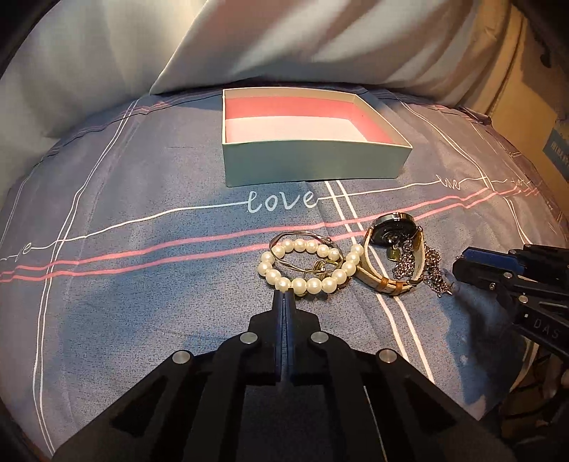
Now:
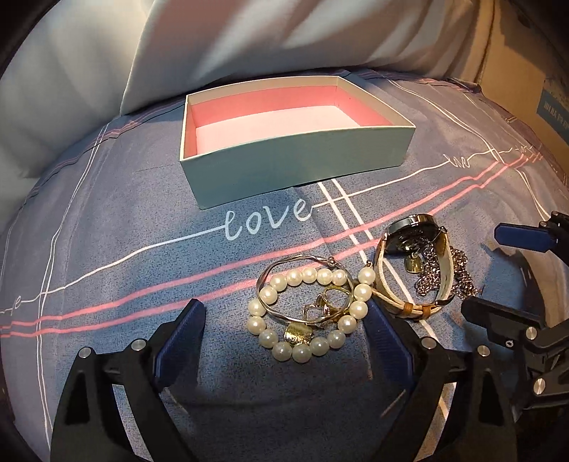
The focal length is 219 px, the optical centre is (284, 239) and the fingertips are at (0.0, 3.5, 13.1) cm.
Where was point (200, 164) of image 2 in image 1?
[238, 150]
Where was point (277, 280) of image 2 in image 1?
[286, 242]
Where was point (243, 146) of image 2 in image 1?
[274, 142]
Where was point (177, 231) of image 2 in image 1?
[207, 200]
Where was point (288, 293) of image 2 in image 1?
[293, 256]
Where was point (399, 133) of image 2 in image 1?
[397, 151]
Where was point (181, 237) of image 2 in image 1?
[211, 205]
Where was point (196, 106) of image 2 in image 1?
[230, 101]
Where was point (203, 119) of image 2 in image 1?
[236, 113]
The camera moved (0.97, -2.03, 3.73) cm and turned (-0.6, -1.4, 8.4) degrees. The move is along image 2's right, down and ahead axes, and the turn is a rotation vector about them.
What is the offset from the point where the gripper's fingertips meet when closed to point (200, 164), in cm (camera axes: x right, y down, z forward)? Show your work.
Match in image 1: (238, 150)
Lens distortion: too large to triangulate
Depth ≈ 12.6 cm
Right of the camera ≈ -5.3 cm
Down from the camera ≈ -4.7 cm
Offset = (right, down, depth) - fingertips = (-5.3, -4.7, 12.6) - (0.0, 3.5, 13.1) = (-5.3, -8.2, -0.5) cm
Would the fingertips close on that exact spot? no
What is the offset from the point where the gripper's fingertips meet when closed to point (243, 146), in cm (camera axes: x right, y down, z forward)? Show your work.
Match in image 1: (274, 142)
Lens distortion: small
Without the rotation = (274, 142) rotated by (0.6, 1.4, -8.4) degrees = (265, 142)
Parallax in x = 265 - 243 = 22 px
Pixels from centre = 265 - 284 = -19 px
Depth = (focal length × move right - pixels from centre × move ahead) / parallax = (219 × 0.97 - (-19) × 3.73) / 22 = (212.43 - (-70.87)) / 22 = 283.3 / 22 = 12.9 cm
Right of the camera ≈ -2.6 cm
Down from the camera ≈ -5.9 cm
Offset = (right, down, depth) - fingertips = (-2.6, -5.9, 12.9) - (0.0, 3.5, 13.1) = (-2.6, -9.4, -0.2) cm
Would the fingertips close on that exact spot? no
